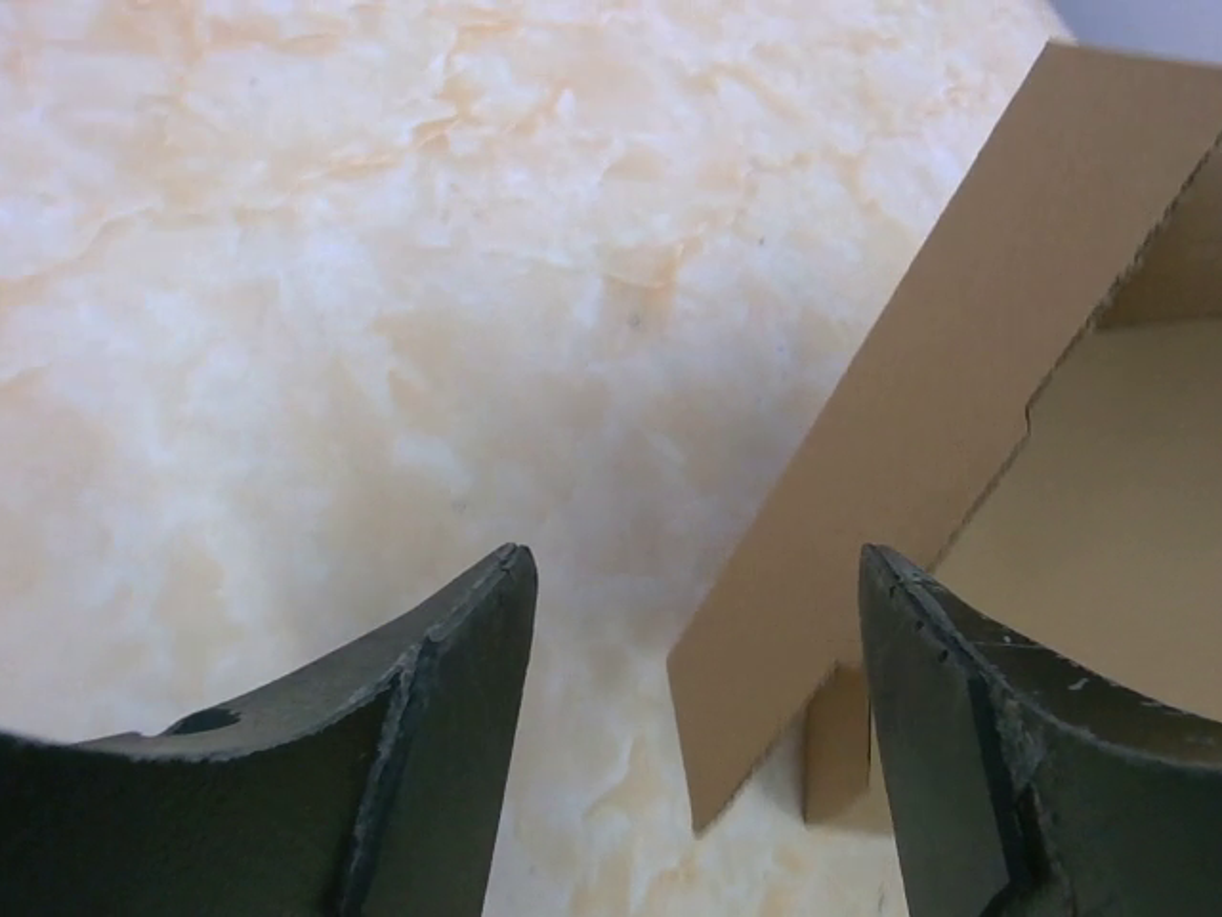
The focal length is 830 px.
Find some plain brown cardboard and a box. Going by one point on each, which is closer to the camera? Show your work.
Plain brown cardboard: pixel (1110, 128), depth ≈ 15.3 cm
Box: pixel (1064, 482), depth ≈ 26.8 cm
Comparison: 15.3 < 26.8
Closer to the camera: plain brown cardboard
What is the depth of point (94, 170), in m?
0.228
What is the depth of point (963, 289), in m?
0.170
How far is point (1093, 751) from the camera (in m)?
0.064
